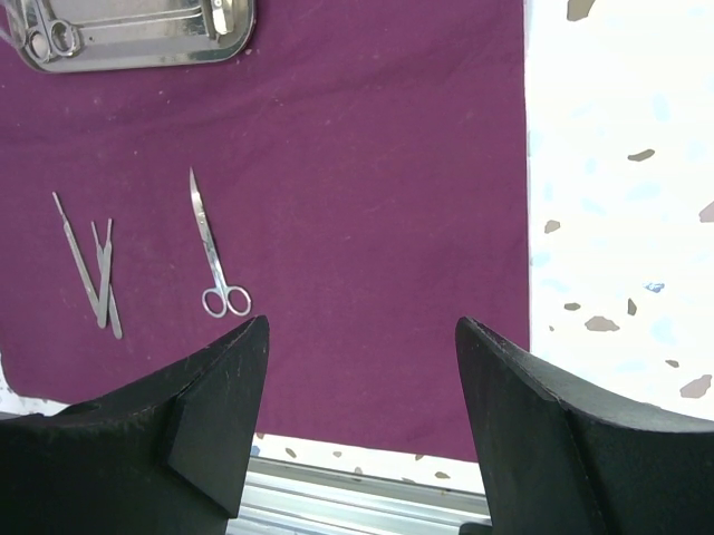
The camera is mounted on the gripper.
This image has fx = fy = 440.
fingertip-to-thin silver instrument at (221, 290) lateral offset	0.129 m left
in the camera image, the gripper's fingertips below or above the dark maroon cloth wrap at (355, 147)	below
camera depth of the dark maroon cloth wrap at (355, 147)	0.316 m
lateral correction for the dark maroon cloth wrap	0.007 m left
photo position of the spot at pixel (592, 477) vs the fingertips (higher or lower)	lower
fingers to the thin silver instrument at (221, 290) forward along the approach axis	0.159 m
